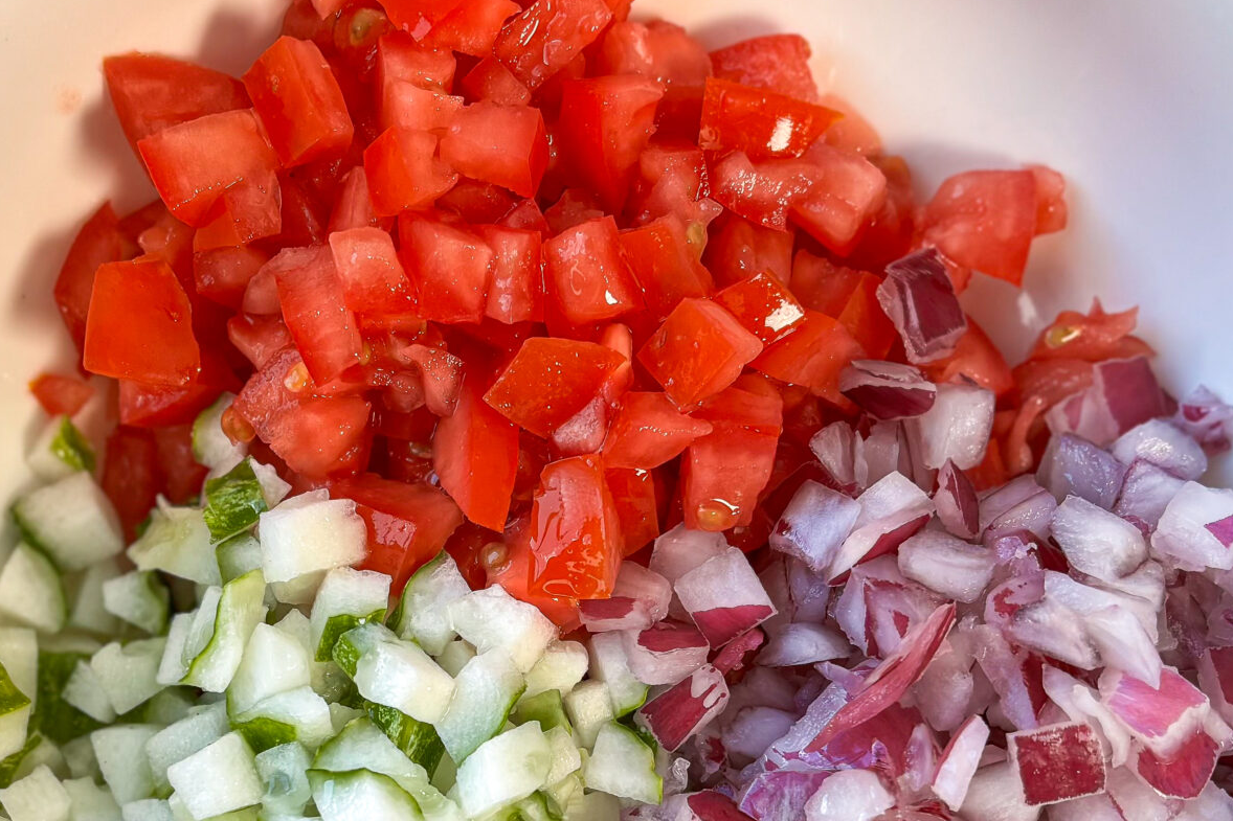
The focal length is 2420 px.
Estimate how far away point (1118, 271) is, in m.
0.343
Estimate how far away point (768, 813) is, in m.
0.316
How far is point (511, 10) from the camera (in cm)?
32.5
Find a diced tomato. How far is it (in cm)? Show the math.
Pixel: (478, 460)
Endpoints: (465, 374), (489, 529)
Size in pixels = √((489 − 465)² + (529 − 374)²) = 157 px
True size ≈ 2.1 cm
Distance from the camera = focal length × true size ÷ size in pixels = 2420 × 2.1 ÷ 157 = 32.4 cm
